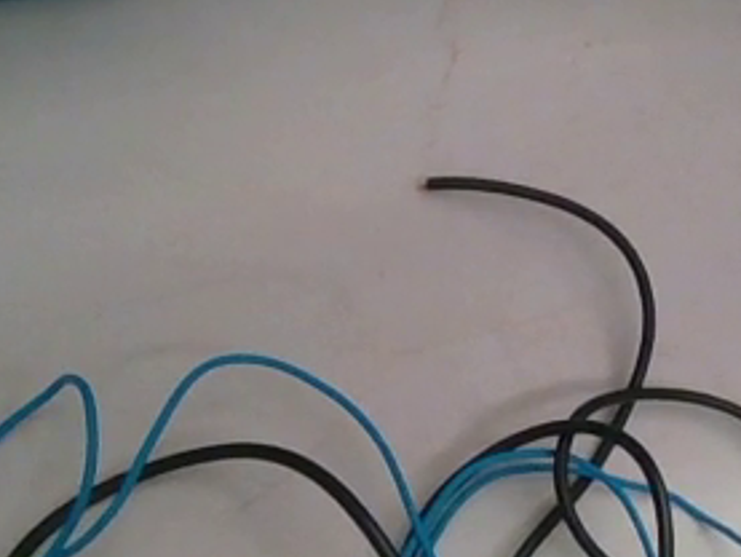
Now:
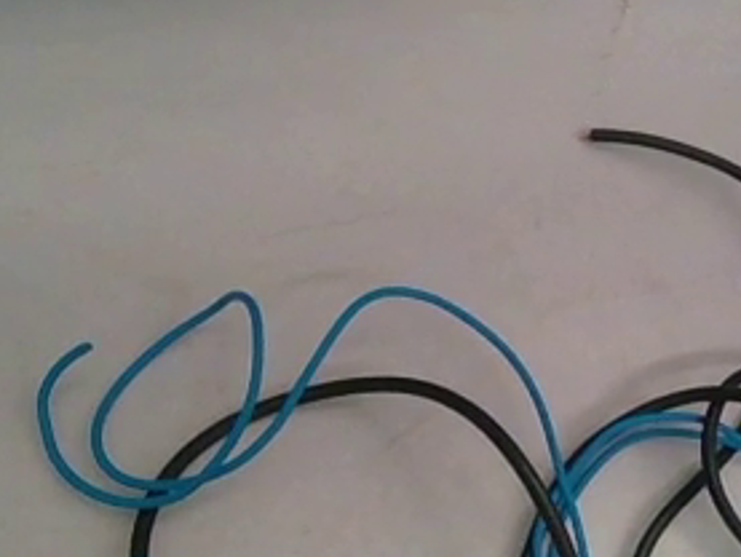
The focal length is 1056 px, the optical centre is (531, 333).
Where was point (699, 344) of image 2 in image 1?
[547, 379]
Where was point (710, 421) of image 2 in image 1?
[560, 455]
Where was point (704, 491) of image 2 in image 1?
[562, 523]
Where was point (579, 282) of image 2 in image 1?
[423, 330]
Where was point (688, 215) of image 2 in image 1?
[530, 254]
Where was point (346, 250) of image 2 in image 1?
[183, 321]
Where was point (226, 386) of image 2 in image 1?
[63, 471]
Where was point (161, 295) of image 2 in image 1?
out of view
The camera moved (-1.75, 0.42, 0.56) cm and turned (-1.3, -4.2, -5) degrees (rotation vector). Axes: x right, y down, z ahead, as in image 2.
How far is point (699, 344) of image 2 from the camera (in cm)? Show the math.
Same point in image 1: (547, 379)
Lens distortion: small
Without the rotation = (547, 379) rotated by (1.3, 4.2, 5) degrees = (621, 360)
Disparity in x = 621 − 699 = -78 px
Pixels from centre = 621 − 531 = 90 px
Depth = (focal length × move right − pixels from centre × move ahead) ÷ disparity = (1056 × (-1.75) − 90 × 0.56) ÷ (-78) = (-1848 − 50.4) ÷ (-78) = -1898.4 ÷ (-78) = 24.3 cm
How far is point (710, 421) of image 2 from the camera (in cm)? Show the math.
Same point in image 1: (560, 455)
Lens distortion: small
Without the rotation = (560, 455) rotated by (1.3, 4.2, 5) degrees = (628, 437)
Disparity in x = 628 − 710 = -82 px
Pixels from centre = 628 − 531 = 97 px
Depth = (focal length × move right − pixels from centre × move ahead) ÷ disparity = (1056 × (-1.75) − 97 × 0.56) ÷ (-82) = (-1848 − 54.32) ÷ (-82) = -1902.32 ÷ (-82) = 23.2 cm
